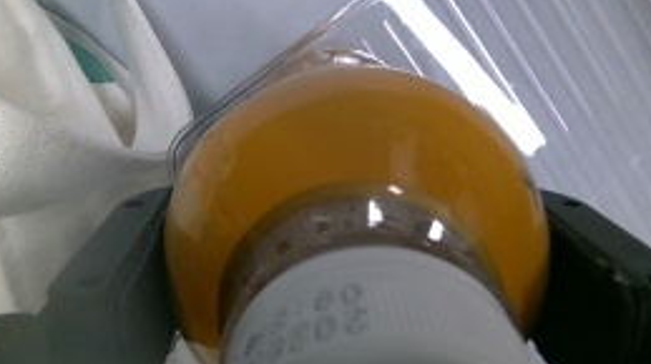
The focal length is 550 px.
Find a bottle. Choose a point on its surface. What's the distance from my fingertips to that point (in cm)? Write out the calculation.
Where the fingertips would meet: pixel (338, 222), depth ≈ 11.2 cm
Bottle: pixel (358, 237), depth ≈ 6.7 cm
Forward = object depth − fingertip depth = 6.7 − 11.2 = -4.5 cm
Right of the fingertips ≈ -0.1 cm
Down from the fingertips ≈ -0.1 cm
Straight-line distance = √(forward² + right² + down²) = √((-4.5)² + (-0.1)² + (-0.1)²) = 4.5 cm
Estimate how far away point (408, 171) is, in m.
0.074
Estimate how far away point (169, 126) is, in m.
0.166
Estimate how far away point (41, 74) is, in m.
0.146
